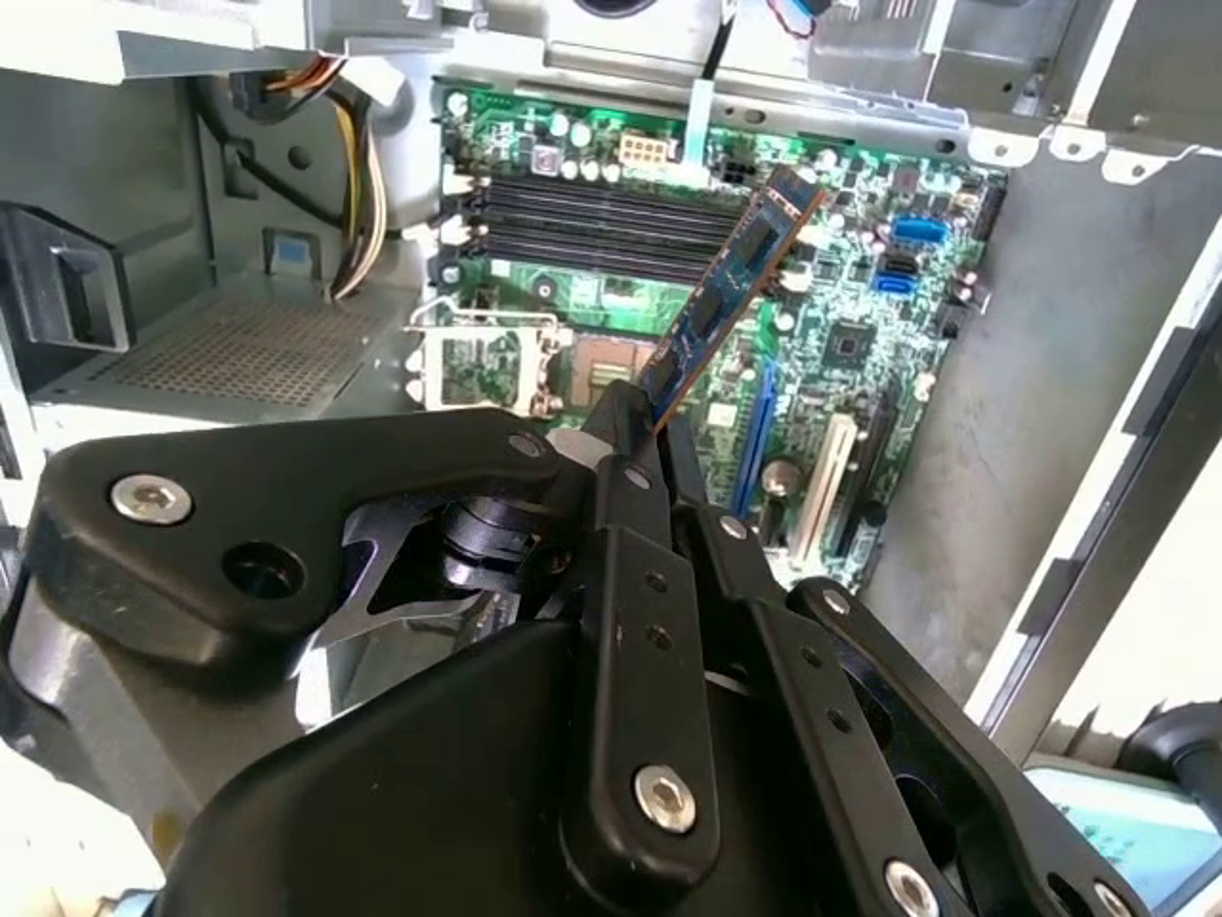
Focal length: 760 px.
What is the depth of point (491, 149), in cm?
32.1
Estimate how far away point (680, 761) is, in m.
0.069
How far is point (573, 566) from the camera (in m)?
0.102
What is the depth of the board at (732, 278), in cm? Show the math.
Actual span: about 5.2 cm
Edges: (649, 402), (800, 178)
Span in the image = sqrt((800 - 649)^2 + (402 - 178)^2) = 270 px
Distance = focal length * actual span / span in the image = 760 * 5.2 / 270 = 14.6 cm
